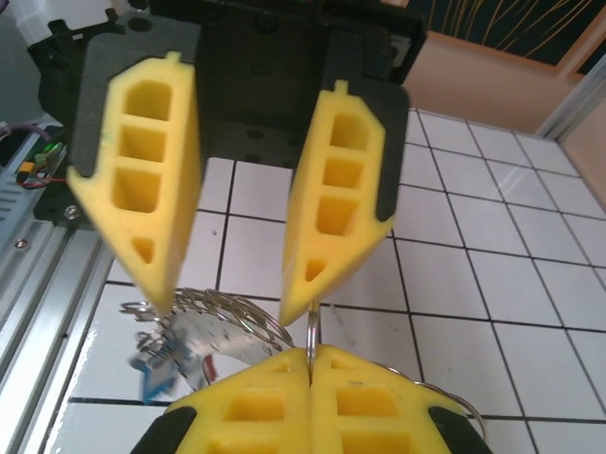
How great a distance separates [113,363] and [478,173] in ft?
1.818

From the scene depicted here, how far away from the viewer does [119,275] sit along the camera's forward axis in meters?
0.340

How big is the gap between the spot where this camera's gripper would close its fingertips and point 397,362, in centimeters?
29.0

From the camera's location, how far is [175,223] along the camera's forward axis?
95 mm

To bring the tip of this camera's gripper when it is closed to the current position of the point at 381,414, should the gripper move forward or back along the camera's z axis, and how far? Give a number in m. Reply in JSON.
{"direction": "back", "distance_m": 0.021}

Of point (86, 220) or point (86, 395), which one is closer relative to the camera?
point (86, 395)

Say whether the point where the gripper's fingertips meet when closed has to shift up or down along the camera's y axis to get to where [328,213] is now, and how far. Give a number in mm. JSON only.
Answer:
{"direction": "up", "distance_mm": 39}

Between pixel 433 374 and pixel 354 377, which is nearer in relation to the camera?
pixel 354 377

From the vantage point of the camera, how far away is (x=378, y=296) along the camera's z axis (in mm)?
396

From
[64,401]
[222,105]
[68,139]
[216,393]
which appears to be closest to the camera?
[216,393]

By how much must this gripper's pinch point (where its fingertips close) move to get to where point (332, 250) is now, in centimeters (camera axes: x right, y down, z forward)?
(0.6, -2.9, 0.4)

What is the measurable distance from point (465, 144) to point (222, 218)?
448 mm

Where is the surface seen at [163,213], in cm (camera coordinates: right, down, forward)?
(-3.4, -0.4, 9.1)

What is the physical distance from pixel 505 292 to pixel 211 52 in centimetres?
44.5

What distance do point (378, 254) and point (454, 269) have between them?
97 millimetres

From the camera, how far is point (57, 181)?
0.374 metres

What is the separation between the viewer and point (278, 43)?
0.372 feet

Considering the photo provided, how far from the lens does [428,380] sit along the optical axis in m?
0.351

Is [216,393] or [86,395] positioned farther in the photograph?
[86,395]

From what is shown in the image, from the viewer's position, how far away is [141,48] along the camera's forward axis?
0.317 ft

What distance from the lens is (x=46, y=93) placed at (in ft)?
1.030

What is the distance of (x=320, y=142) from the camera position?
0.327 feet

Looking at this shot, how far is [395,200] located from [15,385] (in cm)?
31.3

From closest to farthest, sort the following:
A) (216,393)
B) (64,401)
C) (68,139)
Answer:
(216,393)
(64,401)
(68,139)

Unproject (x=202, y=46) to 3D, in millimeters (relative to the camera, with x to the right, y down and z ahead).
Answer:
(-29, -53, 107)

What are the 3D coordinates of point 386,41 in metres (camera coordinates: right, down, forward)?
(0.025, -0.057, 0.111)

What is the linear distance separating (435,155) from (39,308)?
21.43 inches
